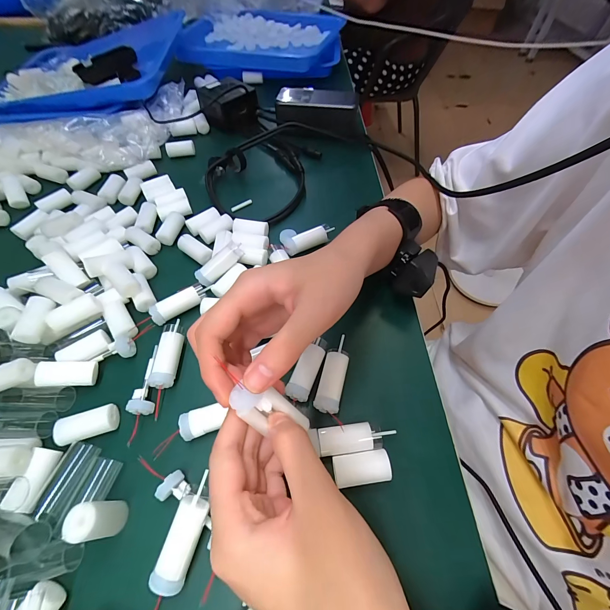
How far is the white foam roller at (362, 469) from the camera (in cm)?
22.3
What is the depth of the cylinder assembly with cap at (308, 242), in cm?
34.8
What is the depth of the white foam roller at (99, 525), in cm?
19.8
